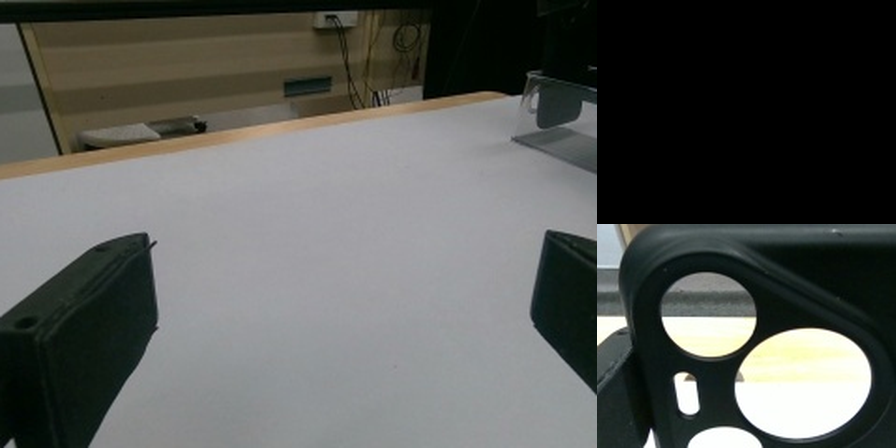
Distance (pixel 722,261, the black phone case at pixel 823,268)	20 millimeters
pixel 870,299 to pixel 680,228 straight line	41 millimeters
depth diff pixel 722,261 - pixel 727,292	-1369 millimeters
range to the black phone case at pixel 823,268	70 millimeters
